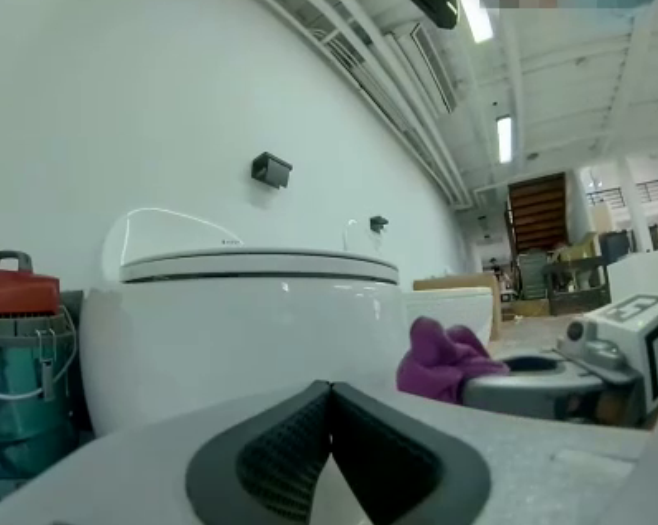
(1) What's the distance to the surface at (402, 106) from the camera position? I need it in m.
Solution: 2.395
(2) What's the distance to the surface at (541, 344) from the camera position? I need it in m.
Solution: 1.648
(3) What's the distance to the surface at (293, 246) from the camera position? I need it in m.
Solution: 1.283
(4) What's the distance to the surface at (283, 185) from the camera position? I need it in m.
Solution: 1.167
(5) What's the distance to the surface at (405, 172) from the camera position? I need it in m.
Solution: 2.938
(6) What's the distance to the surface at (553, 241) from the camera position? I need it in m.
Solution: 4.445
